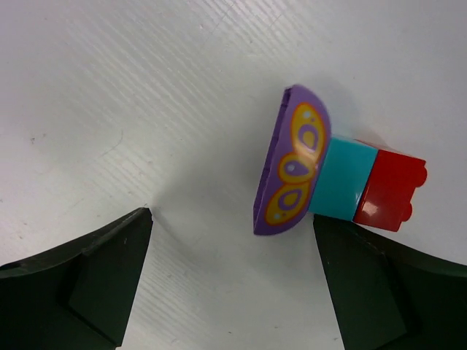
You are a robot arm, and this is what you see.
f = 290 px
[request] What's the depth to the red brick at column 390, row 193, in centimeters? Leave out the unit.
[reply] 11.4
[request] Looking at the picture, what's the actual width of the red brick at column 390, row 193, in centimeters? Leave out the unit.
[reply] 2.0
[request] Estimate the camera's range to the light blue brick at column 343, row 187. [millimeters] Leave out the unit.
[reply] 114
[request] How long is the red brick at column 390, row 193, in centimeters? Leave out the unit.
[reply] 3.1
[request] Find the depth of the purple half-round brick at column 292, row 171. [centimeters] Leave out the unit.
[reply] 11.1
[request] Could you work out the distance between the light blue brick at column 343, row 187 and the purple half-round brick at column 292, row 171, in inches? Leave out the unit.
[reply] 0.9
